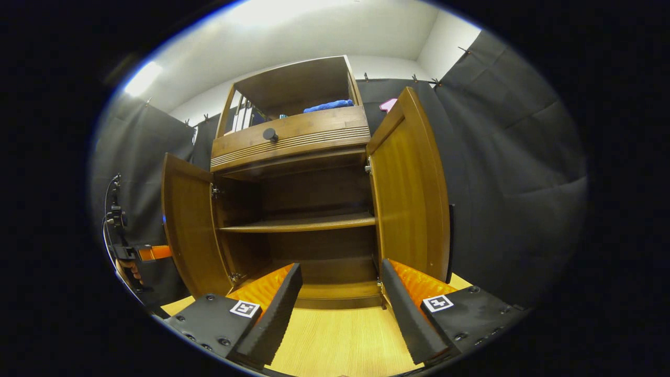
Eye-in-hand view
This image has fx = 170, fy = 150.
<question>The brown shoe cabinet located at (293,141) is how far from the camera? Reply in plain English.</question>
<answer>47.5cm, roughly.</answer>
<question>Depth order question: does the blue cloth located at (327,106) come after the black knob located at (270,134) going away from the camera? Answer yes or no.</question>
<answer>yes</answer>
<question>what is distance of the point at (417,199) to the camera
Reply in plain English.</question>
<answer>It's about 21.3cm away.</answer>
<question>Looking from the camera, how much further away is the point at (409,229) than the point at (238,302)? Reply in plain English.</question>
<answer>The point at (409,229) is 18.8cm farther back.</answer>
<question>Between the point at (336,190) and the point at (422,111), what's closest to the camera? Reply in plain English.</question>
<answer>The point at (422,111) is closest.</answer>
